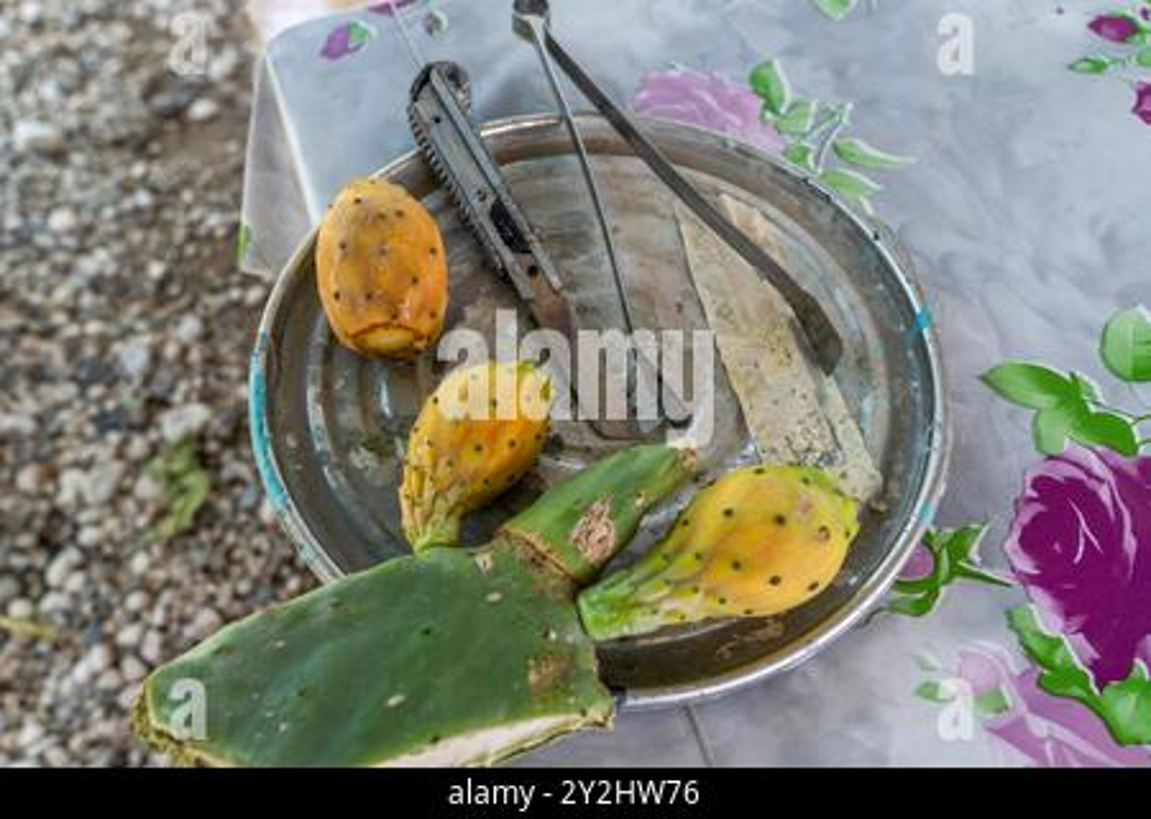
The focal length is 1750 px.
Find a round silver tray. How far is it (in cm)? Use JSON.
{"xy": [379, 403], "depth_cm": 69.3}
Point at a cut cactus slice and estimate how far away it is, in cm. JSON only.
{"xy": [418, 646], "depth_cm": 56.5}
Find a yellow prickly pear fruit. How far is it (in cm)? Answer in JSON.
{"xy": [732, 554], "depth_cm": 59.2}
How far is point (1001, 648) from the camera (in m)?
0.666
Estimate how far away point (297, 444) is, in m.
0.685
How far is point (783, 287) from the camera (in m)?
0.715
